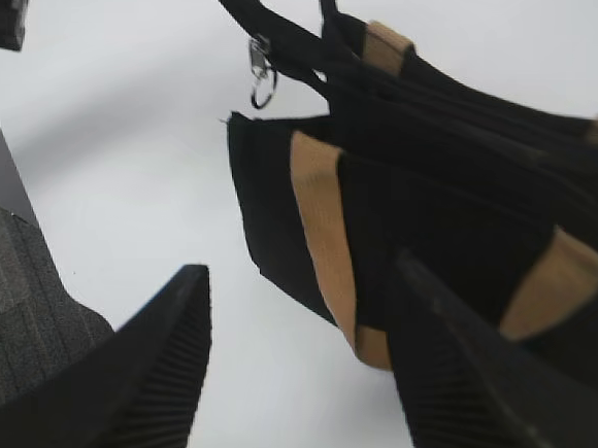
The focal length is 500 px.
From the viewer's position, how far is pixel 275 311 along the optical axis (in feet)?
1.38

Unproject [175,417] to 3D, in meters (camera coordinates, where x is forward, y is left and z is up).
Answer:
(0.096, 0.023, -0.036)

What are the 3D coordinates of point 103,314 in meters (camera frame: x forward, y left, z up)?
(0.450, 0.170, -0.079)

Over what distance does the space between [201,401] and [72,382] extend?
1.165 ft

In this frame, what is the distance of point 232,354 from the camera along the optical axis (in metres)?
0.41

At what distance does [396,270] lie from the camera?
11.2 cm

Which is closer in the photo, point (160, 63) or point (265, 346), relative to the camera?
point (265, 346)

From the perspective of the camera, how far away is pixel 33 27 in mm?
593

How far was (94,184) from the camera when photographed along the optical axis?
499 millimetres

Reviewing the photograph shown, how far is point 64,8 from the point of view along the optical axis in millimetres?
594

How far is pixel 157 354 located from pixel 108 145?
1.547 ft

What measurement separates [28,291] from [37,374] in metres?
0.22

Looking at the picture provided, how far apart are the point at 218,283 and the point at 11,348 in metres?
1.15

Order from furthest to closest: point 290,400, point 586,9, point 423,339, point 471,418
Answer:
1. point 586,9
2. point 290,400
3. point 423,339
4. point 471,418

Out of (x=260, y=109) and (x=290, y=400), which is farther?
(x=260, y=109)

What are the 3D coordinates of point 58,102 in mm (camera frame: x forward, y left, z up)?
(545, 259, 131)

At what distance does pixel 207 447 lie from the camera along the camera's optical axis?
0.39m

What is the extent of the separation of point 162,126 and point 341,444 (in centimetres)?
33.5

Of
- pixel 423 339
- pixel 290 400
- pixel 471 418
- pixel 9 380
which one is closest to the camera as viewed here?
pixel 471 418

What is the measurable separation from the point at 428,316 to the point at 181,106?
46.4 centimetres

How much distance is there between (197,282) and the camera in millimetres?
108

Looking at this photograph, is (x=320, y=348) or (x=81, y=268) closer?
(x=320, y=348)

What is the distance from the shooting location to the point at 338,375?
0.39 meters
